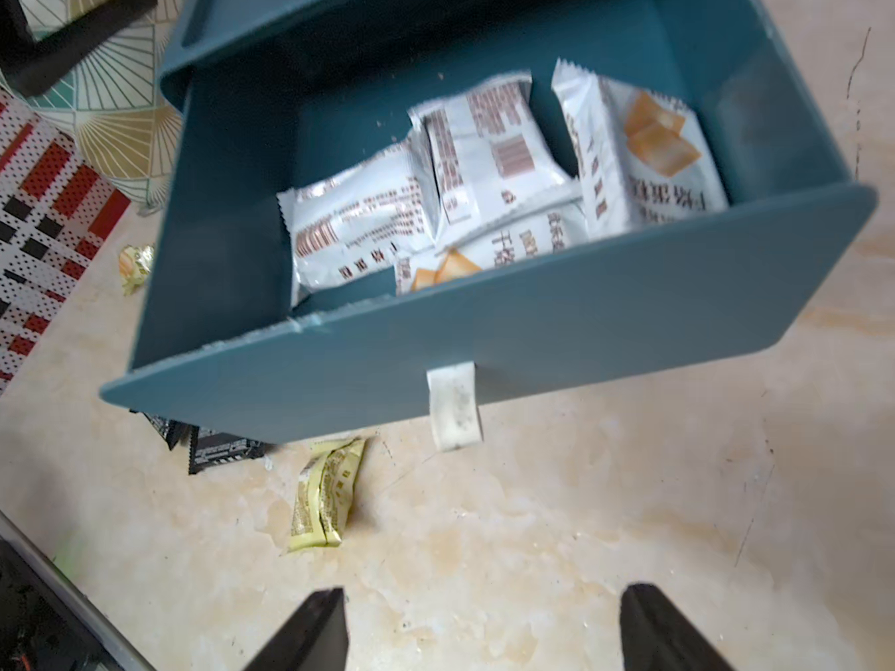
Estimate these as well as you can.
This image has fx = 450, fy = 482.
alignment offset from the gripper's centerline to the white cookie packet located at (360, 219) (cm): left by 4.5, then up by 6.0
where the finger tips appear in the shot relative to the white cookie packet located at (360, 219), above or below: below
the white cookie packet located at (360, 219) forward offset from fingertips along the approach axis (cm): 11.2
